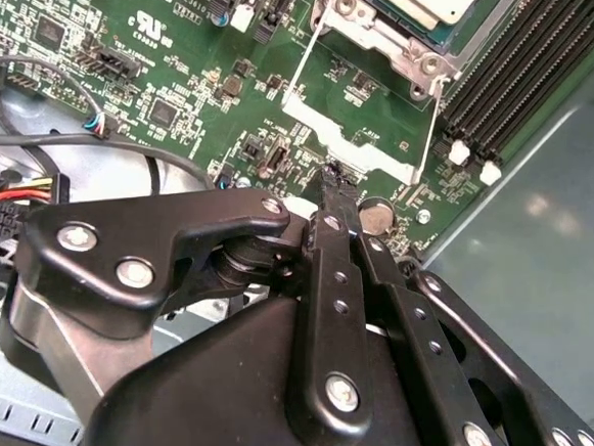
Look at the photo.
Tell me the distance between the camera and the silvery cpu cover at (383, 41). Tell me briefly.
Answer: The depth is 173 mm.
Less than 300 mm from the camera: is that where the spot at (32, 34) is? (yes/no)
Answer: yes
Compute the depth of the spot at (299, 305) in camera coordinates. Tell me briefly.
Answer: 89 mm from the camera.
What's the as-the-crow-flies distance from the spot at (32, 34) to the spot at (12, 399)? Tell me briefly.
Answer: Approximately 166 mm.
